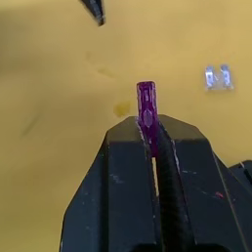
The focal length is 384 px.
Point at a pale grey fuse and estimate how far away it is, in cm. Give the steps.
Pixel: (219, 77)
Edge pixels: (205, 76), (232, 76)
Span in the image = 232 − 205 = 27 px
Real span ≈ 1.7 cm
Distance from the camera = focal length × real span / span in the image = 384 × 1.7 / 27 = 24.2 cm
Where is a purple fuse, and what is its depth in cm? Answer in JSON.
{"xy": [146, 107], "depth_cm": 10.0}
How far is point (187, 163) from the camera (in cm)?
7.2
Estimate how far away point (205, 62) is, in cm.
26.4
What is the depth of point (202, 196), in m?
0.066
